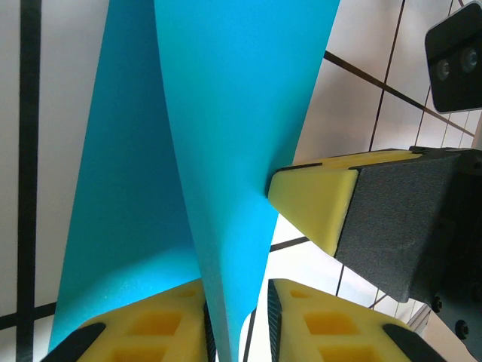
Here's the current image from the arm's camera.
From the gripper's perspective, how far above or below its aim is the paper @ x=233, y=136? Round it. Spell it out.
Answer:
up: four centimetres
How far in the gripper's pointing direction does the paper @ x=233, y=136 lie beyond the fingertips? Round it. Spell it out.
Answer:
four centimetres
